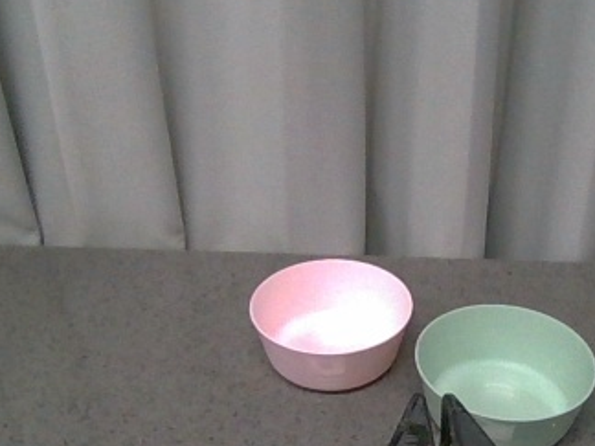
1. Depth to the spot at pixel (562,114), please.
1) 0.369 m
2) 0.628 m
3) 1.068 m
2)
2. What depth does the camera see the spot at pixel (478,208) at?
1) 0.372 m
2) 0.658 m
2)
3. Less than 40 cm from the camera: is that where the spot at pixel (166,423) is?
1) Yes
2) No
2)
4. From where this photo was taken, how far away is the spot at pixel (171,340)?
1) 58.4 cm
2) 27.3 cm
1)
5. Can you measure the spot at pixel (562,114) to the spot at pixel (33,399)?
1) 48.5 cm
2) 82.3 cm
1)
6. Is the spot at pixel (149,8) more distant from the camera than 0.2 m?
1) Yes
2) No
1)
